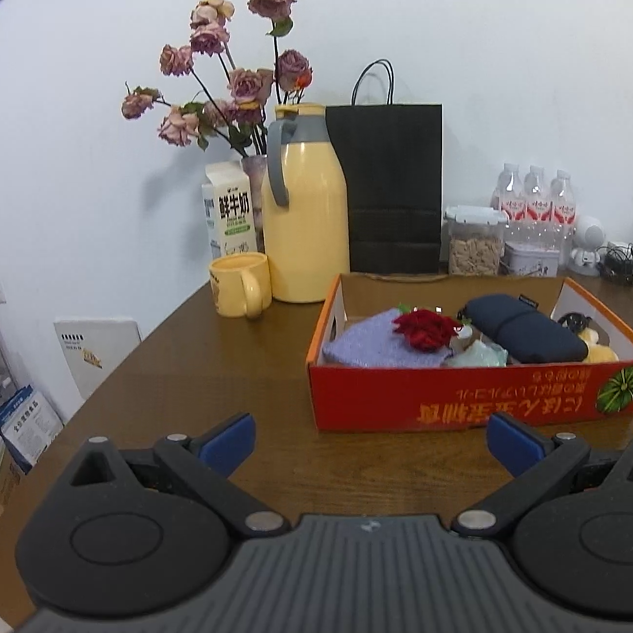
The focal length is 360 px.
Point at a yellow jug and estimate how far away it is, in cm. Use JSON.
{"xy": [304, 205], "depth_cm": 50.7}
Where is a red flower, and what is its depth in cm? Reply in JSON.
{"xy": [423, 329], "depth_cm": 31.5}
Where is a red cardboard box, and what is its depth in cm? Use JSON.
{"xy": [477, 397], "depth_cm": 28.3}
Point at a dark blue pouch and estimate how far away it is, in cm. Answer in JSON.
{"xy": [521, 329], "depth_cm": 31.9}
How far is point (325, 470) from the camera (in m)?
0.270
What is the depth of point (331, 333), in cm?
38.5
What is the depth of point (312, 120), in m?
0.480
